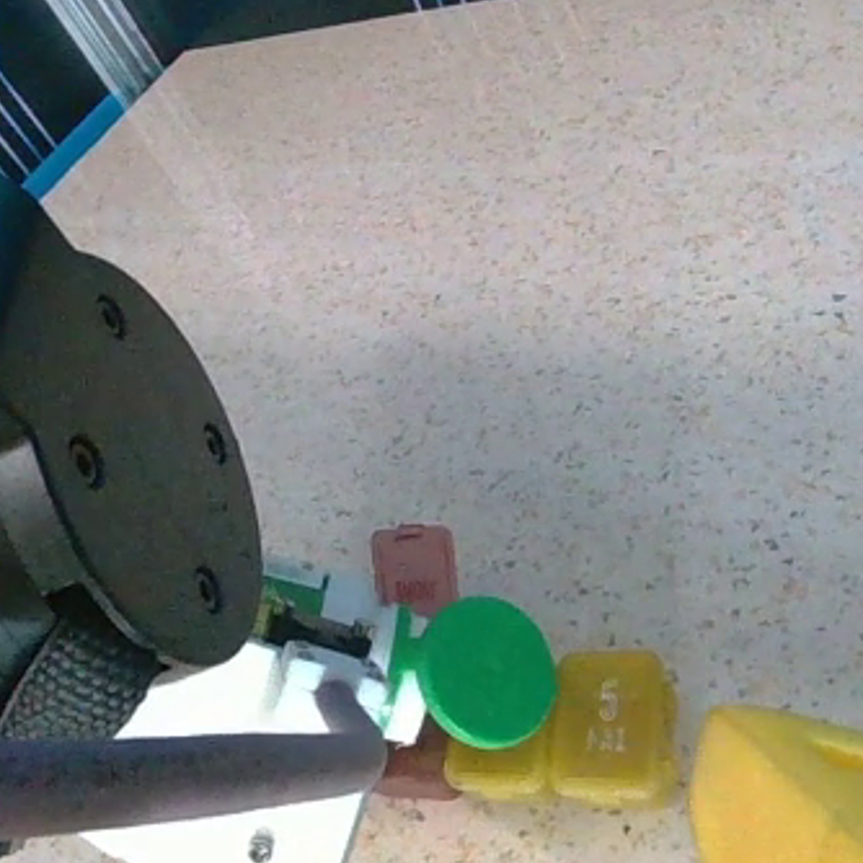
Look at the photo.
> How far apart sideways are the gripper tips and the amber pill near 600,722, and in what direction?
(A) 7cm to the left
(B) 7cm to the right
B
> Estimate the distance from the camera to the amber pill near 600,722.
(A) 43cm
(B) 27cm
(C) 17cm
B
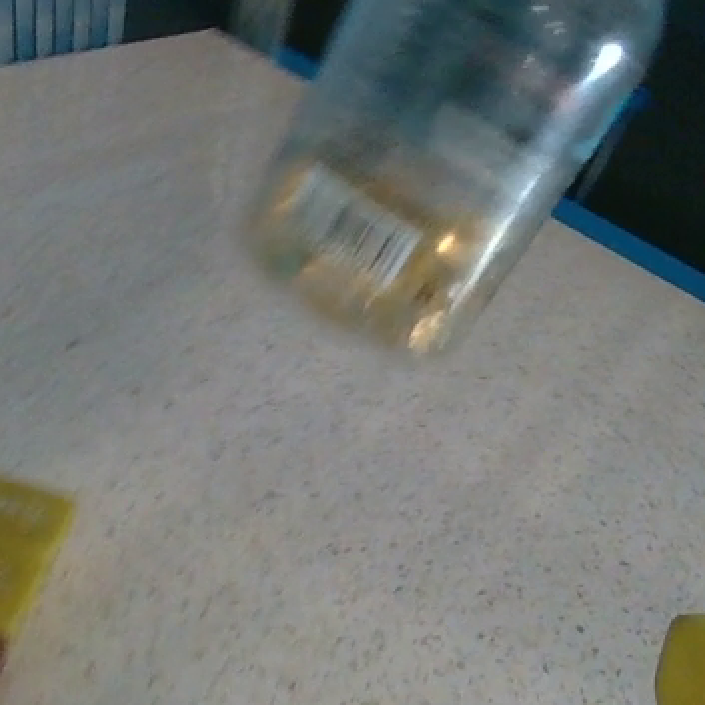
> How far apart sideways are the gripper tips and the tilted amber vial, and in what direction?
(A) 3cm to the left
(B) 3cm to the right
B
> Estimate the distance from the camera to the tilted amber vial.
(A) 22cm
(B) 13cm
B
